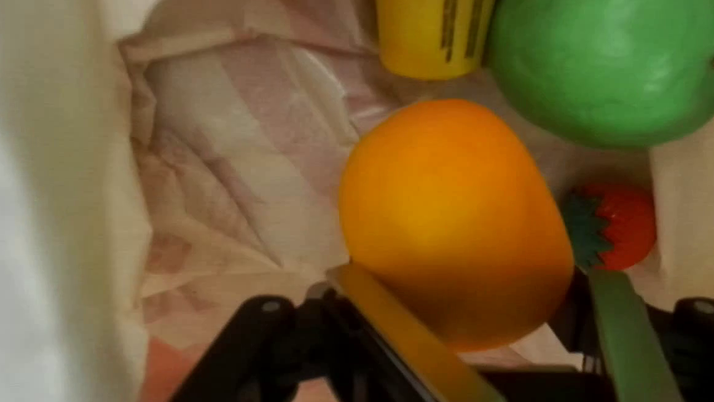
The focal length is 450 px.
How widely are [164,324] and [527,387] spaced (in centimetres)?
21.2

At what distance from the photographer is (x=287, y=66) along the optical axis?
17.9 centimetres

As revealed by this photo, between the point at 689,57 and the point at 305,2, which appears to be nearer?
the point at 689,57

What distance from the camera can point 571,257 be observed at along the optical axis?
5.20 inches

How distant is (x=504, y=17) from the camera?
0.457ft

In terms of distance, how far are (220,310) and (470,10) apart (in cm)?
19.1

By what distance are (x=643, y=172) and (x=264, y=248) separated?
0.601ft

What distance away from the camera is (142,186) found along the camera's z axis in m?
0.202

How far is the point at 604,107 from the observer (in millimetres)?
131

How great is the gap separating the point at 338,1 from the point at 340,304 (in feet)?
0.359

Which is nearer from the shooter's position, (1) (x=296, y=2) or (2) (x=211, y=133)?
(1) (x=296, y=2)

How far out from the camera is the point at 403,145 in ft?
0.430

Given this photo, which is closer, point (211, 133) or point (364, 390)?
point (364, 390)

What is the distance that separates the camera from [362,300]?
112mm

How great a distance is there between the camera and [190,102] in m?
0.184

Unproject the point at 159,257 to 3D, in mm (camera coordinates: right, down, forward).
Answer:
(-96, 28, 223)

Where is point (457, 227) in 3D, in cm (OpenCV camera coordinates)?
(2.7, 0.7, 12.0)

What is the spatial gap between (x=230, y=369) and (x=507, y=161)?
8.9cm

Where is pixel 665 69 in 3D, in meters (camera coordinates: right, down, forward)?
(0.084, -0.036, 0.121)

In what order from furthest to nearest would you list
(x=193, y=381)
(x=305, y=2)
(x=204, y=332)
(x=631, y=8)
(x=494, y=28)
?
(x=204, y=332), (x=305, y=2), (x=494, y=28), (x=631, y=8), (x=193, y=381)

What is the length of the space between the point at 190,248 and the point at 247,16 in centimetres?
11.4

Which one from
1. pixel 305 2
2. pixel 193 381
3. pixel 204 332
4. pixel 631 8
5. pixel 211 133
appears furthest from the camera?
pixel 204 332

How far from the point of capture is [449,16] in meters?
0.138
